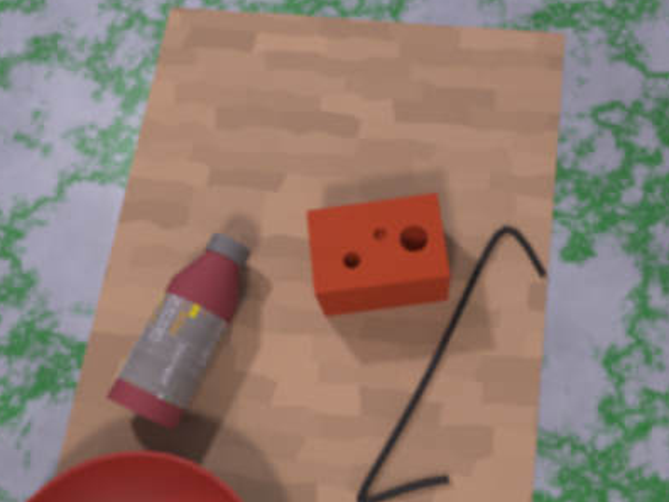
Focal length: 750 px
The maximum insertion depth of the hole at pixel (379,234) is 0.5 centimeters.
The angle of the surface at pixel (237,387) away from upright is 90°.
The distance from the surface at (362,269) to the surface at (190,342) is 12.4 centimeters.
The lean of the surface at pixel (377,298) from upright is 0°.
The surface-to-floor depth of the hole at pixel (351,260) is 1.4 centimeters.
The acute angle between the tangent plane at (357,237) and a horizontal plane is 0°.
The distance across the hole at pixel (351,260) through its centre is 1.2 centimeters.
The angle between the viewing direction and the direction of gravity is 22°.
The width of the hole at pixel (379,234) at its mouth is 0.9 centimeters.
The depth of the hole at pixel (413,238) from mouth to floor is 2.0 centimeters.
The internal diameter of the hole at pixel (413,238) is 1.9 centimeters.
